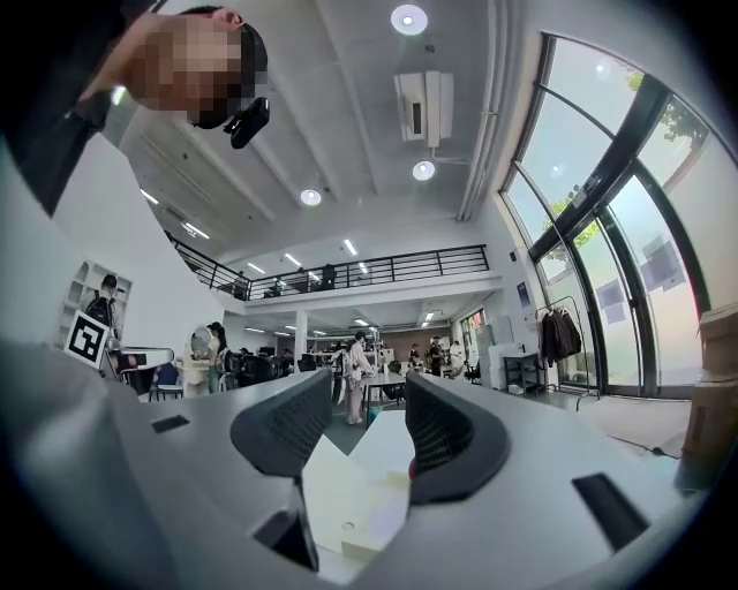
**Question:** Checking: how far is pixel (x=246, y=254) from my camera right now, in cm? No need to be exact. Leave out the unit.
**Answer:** 638

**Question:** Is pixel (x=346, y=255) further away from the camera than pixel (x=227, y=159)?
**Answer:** Yes.

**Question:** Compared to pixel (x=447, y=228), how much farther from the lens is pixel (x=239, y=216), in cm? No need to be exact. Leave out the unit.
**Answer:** 98

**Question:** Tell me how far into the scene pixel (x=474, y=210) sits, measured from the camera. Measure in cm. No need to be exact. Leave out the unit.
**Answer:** 427

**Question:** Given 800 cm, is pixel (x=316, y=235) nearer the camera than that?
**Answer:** Yes.

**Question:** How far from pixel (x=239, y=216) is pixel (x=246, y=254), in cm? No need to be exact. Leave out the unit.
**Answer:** 159

